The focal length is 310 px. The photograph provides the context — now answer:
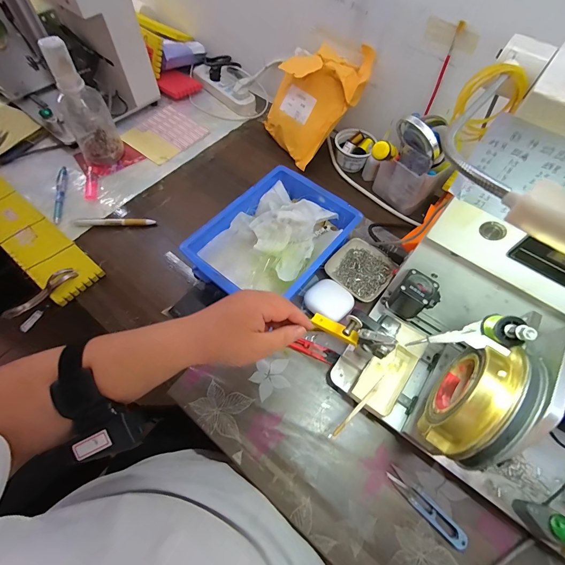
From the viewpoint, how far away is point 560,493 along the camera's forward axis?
365 mm

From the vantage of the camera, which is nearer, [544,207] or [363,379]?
[544,207]

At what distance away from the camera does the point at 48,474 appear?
0.340 m

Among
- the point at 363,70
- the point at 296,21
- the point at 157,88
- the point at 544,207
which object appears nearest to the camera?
the point at 544,207

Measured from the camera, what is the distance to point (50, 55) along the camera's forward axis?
470 mm

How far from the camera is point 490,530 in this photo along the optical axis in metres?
0.365

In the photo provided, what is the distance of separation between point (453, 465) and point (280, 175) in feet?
1.626

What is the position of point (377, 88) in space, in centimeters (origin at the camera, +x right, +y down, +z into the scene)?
(17.5, -35.8, 56.9)

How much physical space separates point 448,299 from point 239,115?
609 millimetres

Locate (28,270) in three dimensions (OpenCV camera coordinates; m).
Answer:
(-0.410, -0.019, 0.497)

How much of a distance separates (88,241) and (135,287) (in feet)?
0.430

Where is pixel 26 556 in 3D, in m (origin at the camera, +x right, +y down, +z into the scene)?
(-0.160, 0.172, 0.193)

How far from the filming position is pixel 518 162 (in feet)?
0.749

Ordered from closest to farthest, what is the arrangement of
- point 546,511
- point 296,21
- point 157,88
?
point 546,511 → point 296,21 → point 157,88

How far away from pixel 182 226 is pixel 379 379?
434 mm

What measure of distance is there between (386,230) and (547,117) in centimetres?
38.1

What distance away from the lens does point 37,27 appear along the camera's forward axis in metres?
0.504

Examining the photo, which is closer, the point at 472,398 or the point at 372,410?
the point at 472,398

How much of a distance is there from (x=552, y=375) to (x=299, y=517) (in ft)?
0.996

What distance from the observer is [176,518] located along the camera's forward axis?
278mm

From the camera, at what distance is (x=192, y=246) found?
1.524ft

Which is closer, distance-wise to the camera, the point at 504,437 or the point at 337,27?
the point at 504,437

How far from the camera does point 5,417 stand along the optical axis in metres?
0.258
